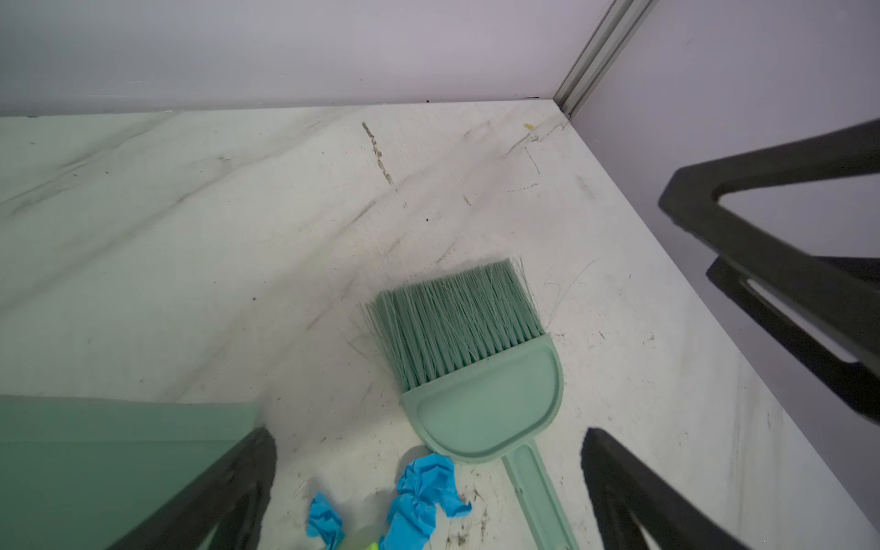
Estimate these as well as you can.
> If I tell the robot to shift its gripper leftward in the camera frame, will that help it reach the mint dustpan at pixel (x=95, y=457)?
Yes
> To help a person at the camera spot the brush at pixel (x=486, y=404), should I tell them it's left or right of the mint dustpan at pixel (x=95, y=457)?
Right
